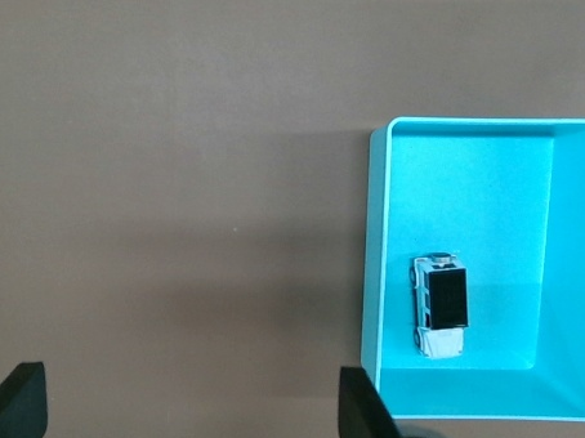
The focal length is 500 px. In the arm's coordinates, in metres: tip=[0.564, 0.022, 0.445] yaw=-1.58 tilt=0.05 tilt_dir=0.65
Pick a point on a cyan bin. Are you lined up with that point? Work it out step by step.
Cyan bin: at (376, 260)
Where the gripper would land: (228, 217)
Gap right in the image ≈ 0.164 m
Gap up in the image ≈ -0.041 m
Image right, in the arm's axes = (cos(yaw), sin(yaw)) = (cos(-1.58), sin(-1.58)) = (-0.009, -1.000)
Image up, in the arm's axes = (-sin(yaw), cos(yaw)) = (1.000, -0.009)
Move = gap right × image right + gap up × image up = 0.164 × (-0.009, -1.000) + (-0.041) × (1.000, -0.009) = (-0.042, -0.164) m
Goal = tip + move = (0.564, 0.022) + (-0.042, -0.164) = (0.522, -0.142) m
Length of the move = √((-0.042)² + (-0.164)²) = 0.169 m
Lined up (within 0.02 m)? 0.169 ≥ 0.02, so no
